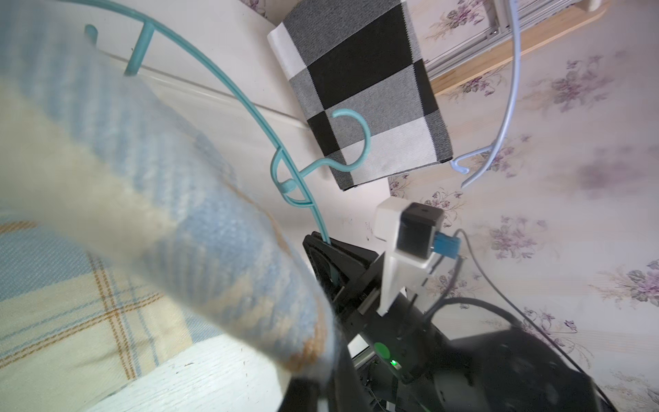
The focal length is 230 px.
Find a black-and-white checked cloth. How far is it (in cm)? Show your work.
Pixel: (344, 46)
Edge pixels: (300, 104), (424, 65)
Span in the image = √((424 − 300)² + (104 − 65)²) = 130 px
Actual span ≈ 21.7 cm
Depth = focal length × actual span / span in the image = 230 × 21.7 / 130 = 38.4 cm
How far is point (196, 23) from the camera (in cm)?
37.8
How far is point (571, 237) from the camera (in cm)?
56.1
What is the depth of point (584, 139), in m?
0.552
